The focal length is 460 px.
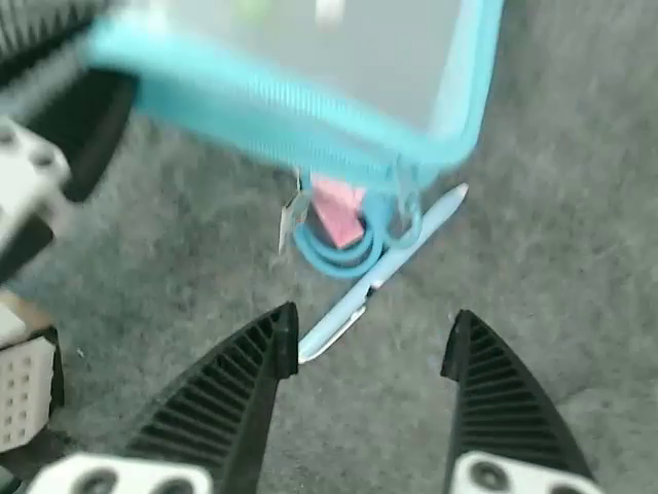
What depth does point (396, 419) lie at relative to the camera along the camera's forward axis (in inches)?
10.69

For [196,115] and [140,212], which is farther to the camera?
[140,212]

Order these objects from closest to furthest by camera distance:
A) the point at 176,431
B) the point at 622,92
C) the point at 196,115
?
the point at 176,431
the point at 196,115
the point at 622,92

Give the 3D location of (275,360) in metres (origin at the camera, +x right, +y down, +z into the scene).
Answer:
(-0.016, 0.028, 0.116)

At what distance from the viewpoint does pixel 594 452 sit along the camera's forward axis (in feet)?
0.908

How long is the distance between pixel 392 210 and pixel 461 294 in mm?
62

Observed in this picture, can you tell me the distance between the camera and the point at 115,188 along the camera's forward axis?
0.249m

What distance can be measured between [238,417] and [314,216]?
17.1cm

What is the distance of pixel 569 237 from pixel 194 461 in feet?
0.787

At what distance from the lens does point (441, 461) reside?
10.85 inches

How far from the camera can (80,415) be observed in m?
0.266

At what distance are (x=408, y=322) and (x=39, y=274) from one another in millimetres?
205

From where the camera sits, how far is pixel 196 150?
0.812 ft

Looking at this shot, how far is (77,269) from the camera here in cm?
25.5

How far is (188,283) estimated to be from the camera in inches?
10.15

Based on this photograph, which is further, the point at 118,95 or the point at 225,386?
the point at 118,95

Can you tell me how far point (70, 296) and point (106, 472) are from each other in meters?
0.217

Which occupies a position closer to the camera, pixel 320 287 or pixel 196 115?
pixel 196 115

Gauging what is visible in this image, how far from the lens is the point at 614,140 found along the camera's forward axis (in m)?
0.253

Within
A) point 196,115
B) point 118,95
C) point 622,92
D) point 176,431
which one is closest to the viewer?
point 176,431

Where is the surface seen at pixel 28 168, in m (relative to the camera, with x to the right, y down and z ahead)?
(-0.074, -0.019, 0.111)

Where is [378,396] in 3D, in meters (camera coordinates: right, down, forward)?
(0.024, 0.086, 0.269)

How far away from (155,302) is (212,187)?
0.072 meters
